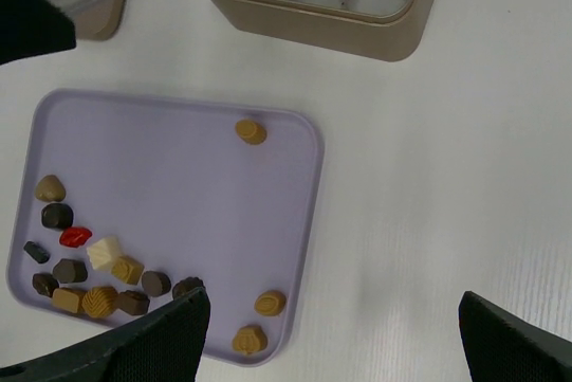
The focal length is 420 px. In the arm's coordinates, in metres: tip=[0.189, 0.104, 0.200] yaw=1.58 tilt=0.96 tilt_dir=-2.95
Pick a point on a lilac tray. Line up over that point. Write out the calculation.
Lilac tray: at (159, 173)
Going straight down, the gripper lands at: (397, 286)
Gap right in the image ~ -0.222 m
Gap up in the image ~ 0.104 m
Image right, in the arm's axes = (cos(yaw), sin(yaw)) = (cos(1.58), sin(1.58)) = (-0.009, 1.000)
Image up, in the arm's axes = (-sin(yaw), cos(yaw)) = (-1.000, -0.009)
Move = gap right * image right + gap up * image up = -0.222 * (-0.009, 1.000) + 0.104 * (-1.000, -0.009) = (-0.102, -0.223) m
Target = tip + move = (0.189, 0.104) + (-0.102, -0.223) = (0.087, -0.119) m
Distance to move = sqrt((-0.102)**2 + (-0.223)**2) = 0.245 m
Lined up to begin with (within 0.02 m)? 0.245 >= 0.02, so no
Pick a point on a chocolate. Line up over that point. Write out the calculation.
Chocolate: at (57, 215)
Going straight down, the gripper lands at: (397, 286)
Gap right in the image ~ -0.324 m
Gap up in the image ~ 0.065 m
Image right, in the arm's axes = (cos(yaw), sin(yaw)) = (cos(1.58), sin(1.58)) = (-0.009, 1.000)
Image up, in the arm's axes = (-sin(yaw), cos(yaw)) = (-1.000, -0.009)
Move = gap right * image right + gap up * image up = -0.324 * (-0.009, 1.000) + 0.065 * (-1.000, -0.009) = (-0.062, -0.325) m
Target = tip + move = (0.189, 0.104) + (-0.062, -0.325) = (0.127, -0.221) m
Distance to move = sqrt((-0.062)**2 + (-0.325)**2) = 0.331 m
Lined up to begin with (within 0.02 m)? 0.331 >= 0.02, so no
